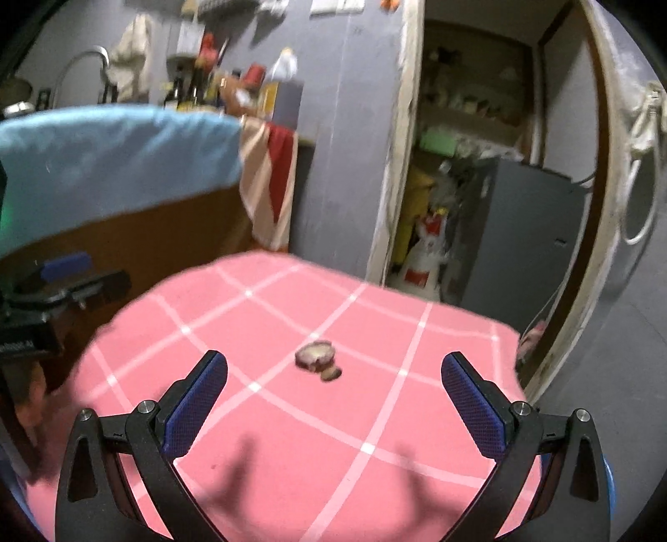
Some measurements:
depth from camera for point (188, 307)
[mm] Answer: Approximately 264 millimetres.
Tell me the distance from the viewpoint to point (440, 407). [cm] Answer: Approximately 19.5 centimetres.
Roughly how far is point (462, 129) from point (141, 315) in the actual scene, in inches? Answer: Approximately 78.9 inches.
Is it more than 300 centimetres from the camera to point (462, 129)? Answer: No.
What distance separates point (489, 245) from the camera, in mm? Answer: Approximately 879 millimetres.
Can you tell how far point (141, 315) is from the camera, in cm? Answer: Approximately 22.9 centimetres.
